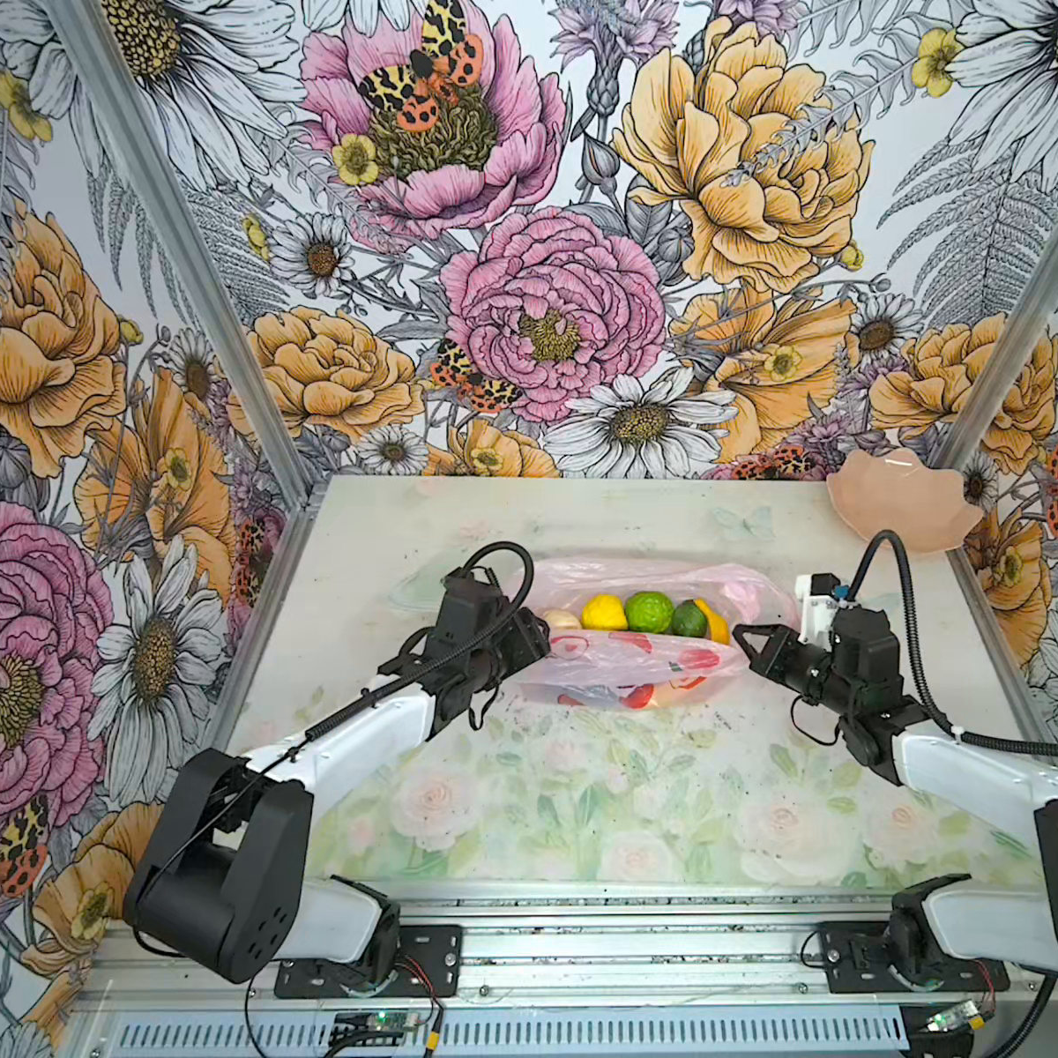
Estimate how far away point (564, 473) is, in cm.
126.3
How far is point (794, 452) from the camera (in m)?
1.229
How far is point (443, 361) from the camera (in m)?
1.074
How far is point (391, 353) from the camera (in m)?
1.062
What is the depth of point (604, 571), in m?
0.921
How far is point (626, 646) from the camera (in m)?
0.894
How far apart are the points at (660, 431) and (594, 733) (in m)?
0.541
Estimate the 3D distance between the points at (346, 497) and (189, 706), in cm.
44.5
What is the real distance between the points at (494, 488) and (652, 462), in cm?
30.0
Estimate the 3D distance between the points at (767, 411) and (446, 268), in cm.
57.0
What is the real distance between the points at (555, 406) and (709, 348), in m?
0.271
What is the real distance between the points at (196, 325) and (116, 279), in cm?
16.2
